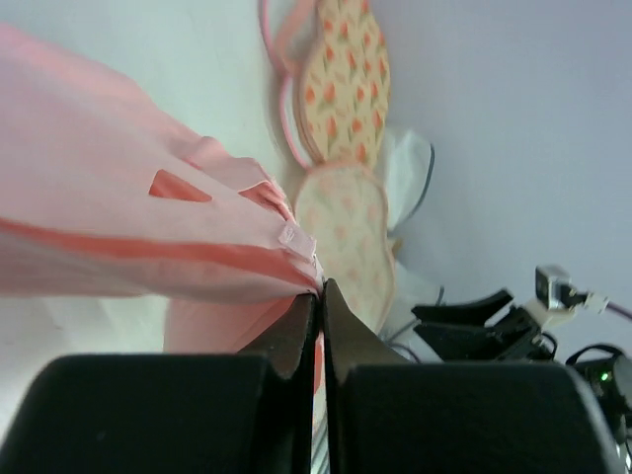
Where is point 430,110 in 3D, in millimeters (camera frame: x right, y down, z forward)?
(196, -233, 697)

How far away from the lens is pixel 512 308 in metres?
0.45

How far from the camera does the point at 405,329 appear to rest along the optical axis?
2.270 feet

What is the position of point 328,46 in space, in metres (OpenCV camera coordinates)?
(0.010, -0.265, 0.532)

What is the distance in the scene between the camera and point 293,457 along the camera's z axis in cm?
6.8

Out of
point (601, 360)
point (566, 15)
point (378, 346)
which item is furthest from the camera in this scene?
point (566, 15)

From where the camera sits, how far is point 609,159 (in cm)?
61.1

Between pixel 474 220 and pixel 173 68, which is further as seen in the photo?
pixel 474 220

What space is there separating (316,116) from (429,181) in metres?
0.31

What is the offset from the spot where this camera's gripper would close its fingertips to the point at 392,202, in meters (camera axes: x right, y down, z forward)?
(0.128, -0.083, 0.540)

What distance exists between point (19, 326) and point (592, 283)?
82.9 cm

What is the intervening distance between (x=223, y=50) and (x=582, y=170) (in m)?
0.59

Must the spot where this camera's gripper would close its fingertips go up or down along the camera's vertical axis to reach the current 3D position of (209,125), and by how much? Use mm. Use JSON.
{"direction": "up", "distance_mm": 136}

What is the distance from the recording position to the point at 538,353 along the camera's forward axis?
1.341 feet

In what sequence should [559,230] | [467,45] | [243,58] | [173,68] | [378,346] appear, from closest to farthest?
[378,346] < [173,68] < [243,58] < [467,45] < [559,230]

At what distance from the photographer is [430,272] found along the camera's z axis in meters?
0.84

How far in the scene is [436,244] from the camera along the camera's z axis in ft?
2.64

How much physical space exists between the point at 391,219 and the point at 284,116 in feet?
1.03

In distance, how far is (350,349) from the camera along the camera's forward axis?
83 millimetres

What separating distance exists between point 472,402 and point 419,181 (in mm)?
727

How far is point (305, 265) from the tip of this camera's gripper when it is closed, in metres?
0.01

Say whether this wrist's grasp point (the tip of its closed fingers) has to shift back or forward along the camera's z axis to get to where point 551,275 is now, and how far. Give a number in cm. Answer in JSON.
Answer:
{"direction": "forward", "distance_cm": 28.3}

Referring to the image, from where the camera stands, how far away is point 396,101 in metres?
0.71

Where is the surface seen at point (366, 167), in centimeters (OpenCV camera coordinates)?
(6.9, -10.8, 58.4)

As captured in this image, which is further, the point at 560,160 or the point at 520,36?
the point at 560,160

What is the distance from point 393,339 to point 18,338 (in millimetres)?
575

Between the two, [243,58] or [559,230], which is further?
[559,230]
